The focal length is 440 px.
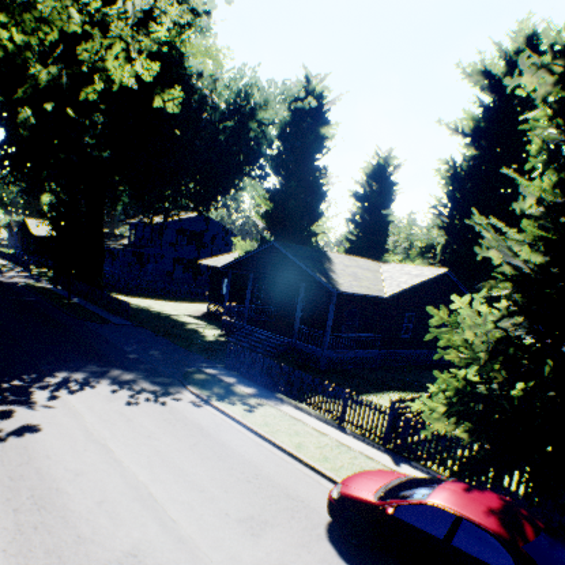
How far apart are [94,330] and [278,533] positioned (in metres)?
20.0

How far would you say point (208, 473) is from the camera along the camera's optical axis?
1013cm

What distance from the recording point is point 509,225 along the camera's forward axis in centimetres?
3437

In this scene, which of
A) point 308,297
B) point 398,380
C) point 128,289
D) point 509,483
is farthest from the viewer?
point 128,289

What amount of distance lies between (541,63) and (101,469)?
13.3 m

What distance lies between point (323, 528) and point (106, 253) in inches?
2527

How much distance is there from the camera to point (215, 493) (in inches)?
364

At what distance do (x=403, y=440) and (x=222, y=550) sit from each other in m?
7.82

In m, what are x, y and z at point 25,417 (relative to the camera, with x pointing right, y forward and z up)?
(-7.26, 11.63, -3.82)

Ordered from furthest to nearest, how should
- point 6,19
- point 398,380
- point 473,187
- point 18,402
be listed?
1. point 473,187
2. point 398,380
3. point 18,402
4. point 6,19

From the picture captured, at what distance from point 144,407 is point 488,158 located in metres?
33.8

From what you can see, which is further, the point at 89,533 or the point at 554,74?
the point at 554,74

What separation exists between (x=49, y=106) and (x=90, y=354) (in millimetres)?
13265

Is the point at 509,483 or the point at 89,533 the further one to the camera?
the point at 509,483

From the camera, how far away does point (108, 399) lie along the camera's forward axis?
14039 mm

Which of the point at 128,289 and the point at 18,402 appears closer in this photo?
the point at 18,402

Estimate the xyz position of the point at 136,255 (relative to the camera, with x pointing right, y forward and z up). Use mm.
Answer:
(-19173, 57518, 3256)

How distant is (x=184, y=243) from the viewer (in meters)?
54.3

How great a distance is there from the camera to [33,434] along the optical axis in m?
10.6

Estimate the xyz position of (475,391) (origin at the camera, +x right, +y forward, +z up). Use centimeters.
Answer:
(435, 973, -250)

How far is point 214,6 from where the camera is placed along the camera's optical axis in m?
33.9

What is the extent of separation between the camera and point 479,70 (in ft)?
117

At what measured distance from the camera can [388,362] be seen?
29297 mm
